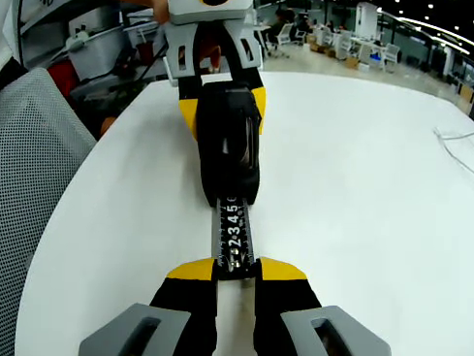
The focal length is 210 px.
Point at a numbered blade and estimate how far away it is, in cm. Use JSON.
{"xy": [236, 254], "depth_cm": 11.8}
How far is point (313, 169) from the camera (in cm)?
19.7
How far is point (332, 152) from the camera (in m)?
0.218
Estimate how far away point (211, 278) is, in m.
0.080
